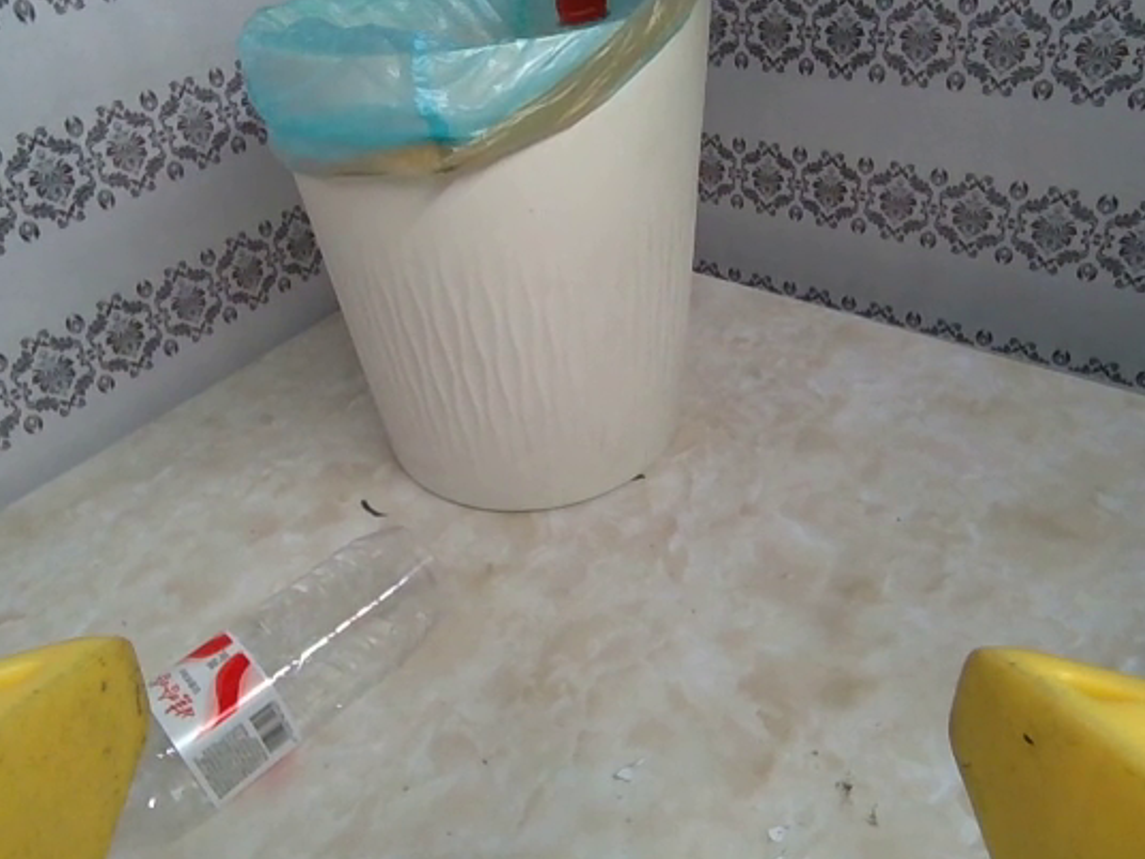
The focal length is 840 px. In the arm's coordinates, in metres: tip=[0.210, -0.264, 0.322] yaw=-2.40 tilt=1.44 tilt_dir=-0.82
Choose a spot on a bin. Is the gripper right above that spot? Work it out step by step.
Bin: at (513, 308)
Going straight down, the gripper lands: below the image
Offset right in the image ≈ -0.028 m
Offset up in the image ≈ 0.335 m
Image right, in the arm's axes = (cos(yaw), sin(yaw)) = (cos(-2.40), sin(-2.40)) = (-0.737, -0.675)
Image up, in the arm's axes = (-sin(yaw), cos(yaw)) = (0.675, -0.737)
Move = offset right × image right + offset up × image up = -0.028 × (-0.737, -0.675) + 0.335 × (0.675, -0.737) = (0.247, -0.228) m
New position = tip + move = (0.210, -0.264) + (0.247, -0.228) = (0.457, -0.492) m
Length of the move = √(0.247² + (-0.228)²) = 0.336 m
Lined up (within 0.02 m)? 0.336 ≥ 0.02, so no
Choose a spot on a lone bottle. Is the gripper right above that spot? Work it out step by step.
Lone bottle: at (278, 659)
Going straight down, the gripper lands: below the image
Offset right in the image ≈ -0.151 m
Offset up in the image ≈ 0.206 m
Image right, in the arm's axes = (cos(yaw), sin(yaw)) = (cos(-2.40), sin(-2.40)) = (-0.737, -0.675)
Image up, in the arm's axes = (-sin(yaw), cos(yaw)) = (0.675, -0.737)
Move = offset right × image right + offset up × image up = -0.151 × (-0.737, -0.675) + 0.206 × (0.675, -0.737) = (0.250, -0.050) m
New position = tip + move = (0.210, -0.264) + (0.250, -0.050) = (0.460, -0.314) m
Length of the move = √(0.250² + (-0.050)²) = 0.255 m
Lined up (within 0.02 m)? 0.255 ≥ 0.02, so no
